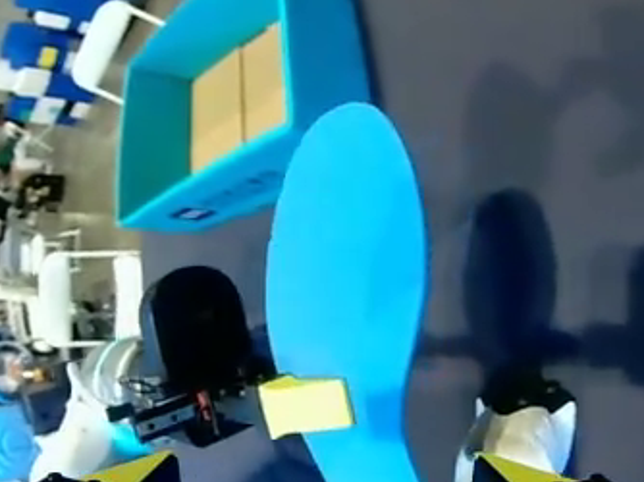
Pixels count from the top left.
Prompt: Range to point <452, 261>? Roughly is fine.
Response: Around 38 centimeters.

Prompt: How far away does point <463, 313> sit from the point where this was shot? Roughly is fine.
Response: About 36 centimeters from the camera.

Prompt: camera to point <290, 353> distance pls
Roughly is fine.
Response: I'd estimate 19 centimeters.

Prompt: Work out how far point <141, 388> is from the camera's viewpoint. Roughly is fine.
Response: It's roughly 25 centimeters from the lens.

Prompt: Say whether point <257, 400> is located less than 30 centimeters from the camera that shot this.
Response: Yep.

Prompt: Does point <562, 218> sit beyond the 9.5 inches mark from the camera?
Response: Yep.

